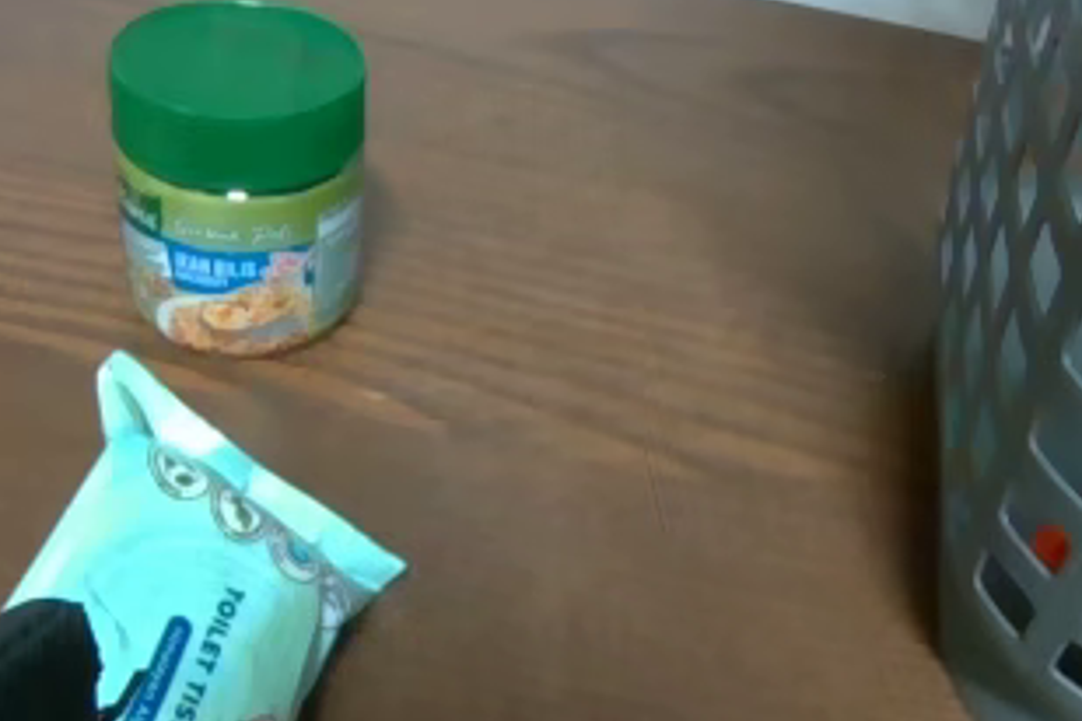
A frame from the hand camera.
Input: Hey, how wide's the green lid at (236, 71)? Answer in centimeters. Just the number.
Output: 6
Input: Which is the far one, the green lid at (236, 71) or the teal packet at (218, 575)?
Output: green lid
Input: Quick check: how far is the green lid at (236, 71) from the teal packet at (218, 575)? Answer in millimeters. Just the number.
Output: 136
